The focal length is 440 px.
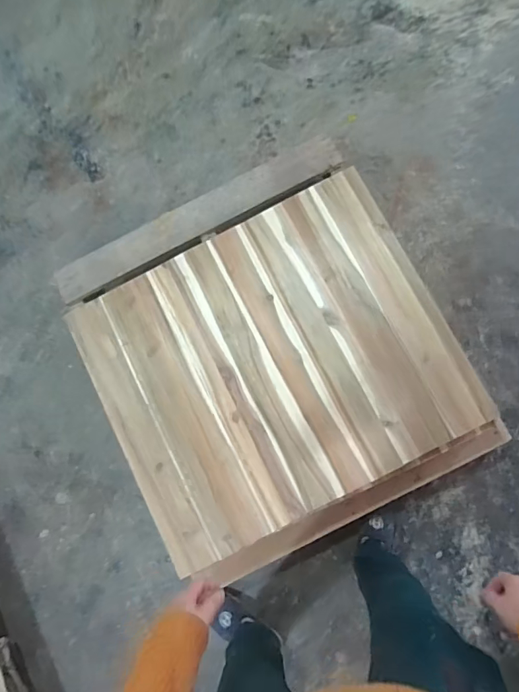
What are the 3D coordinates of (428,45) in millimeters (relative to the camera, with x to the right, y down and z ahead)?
(546, -961, 1440)

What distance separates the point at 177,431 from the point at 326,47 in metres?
1.345

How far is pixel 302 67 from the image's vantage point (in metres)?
1.498

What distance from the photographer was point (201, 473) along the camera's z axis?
101.6 cm

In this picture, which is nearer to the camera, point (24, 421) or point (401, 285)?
point (401, 285)

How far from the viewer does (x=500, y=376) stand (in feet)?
4.006

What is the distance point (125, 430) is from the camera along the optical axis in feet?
3.503

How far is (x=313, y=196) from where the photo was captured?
1.112 meters

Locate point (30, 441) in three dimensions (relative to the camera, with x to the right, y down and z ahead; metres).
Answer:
(-0.708, 0.300, 1.360)

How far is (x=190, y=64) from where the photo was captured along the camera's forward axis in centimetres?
156.2

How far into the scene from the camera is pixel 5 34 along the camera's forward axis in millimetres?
1695

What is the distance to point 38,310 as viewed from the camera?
1.447m

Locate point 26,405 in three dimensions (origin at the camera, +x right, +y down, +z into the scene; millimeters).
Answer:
(-735, 195, 1401)

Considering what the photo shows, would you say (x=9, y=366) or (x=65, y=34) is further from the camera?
(x=65, y=34)

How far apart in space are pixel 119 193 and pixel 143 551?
44.74 inches

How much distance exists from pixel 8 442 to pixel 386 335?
1184 mm

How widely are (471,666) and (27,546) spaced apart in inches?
49.13

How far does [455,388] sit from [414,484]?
0.309 meters

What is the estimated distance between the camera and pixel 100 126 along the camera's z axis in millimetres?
1554

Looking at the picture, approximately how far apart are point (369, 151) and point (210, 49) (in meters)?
0.664

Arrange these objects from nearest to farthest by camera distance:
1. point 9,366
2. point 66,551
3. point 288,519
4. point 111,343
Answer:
point 288,519
point 111,343
point 66,551
point 9,366

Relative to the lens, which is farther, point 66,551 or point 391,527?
point 66,551

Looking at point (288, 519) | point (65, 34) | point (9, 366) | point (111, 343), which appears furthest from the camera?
point (65, 34)
